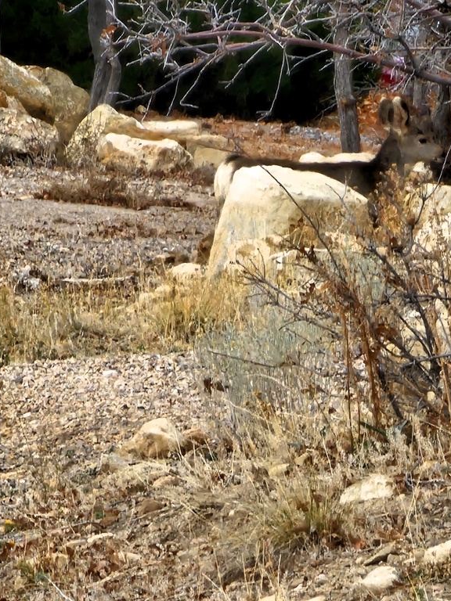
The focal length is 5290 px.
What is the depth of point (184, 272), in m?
27.350
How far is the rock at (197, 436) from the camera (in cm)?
2100.0
